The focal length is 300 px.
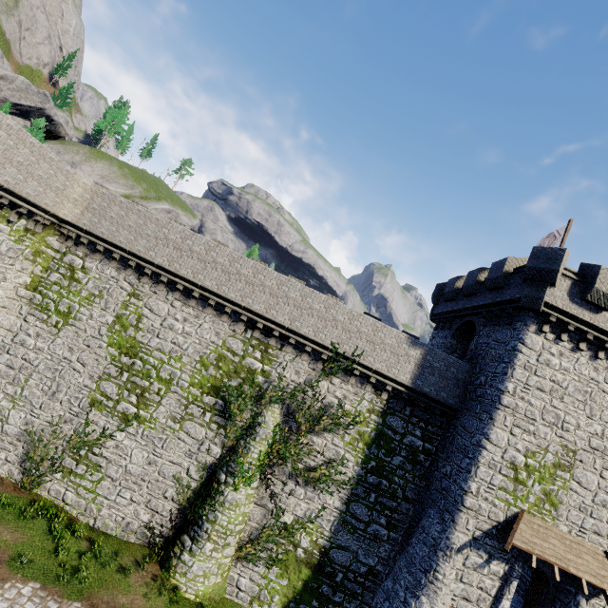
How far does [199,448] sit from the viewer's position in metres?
16.4

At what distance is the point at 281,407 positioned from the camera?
16844 millimetres

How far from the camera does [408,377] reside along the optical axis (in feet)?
55.5

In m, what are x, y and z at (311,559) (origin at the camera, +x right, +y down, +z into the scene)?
(0.37, 13.41, 15.98)

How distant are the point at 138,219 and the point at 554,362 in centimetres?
2308

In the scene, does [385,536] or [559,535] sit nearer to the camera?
[559,535]

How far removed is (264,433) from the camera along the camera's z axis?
16.1m

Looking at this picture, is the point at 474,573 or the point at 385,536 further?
the point at 385,536

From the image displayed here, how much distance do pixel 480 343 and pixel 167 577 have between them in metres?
20.0

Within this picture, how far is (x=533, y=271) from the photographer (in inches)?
596

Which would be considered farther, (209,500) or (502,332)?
(502,332)

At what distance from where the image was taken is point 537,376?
1479 centimetres

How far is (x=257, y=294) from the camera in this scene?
55.9ft

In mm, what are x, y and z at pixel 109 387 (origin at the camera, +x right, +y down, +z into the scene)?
(-10545, 4512, 16500)

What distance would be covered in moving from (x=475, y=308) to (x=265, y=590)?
19.7 m

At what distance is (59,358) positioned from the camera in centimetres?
1653

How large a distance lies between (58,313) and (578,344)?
27.3m

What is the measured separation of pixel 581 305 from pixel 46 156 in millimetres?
26921

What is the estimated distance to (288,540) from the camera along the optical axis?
15.8 m

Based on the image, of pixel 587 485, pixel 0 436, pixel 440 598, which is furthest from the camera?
pixel 0 436

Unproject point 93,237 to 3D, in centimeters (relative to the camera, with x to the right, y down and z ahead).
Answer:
(-1183, -371, 1709)

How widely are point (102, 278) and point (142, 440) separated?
9.18 meters

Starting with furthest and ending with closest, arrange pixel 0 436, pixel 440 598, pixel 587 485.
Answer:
pixel 0 436
pixel 587 485
pixel 440 598
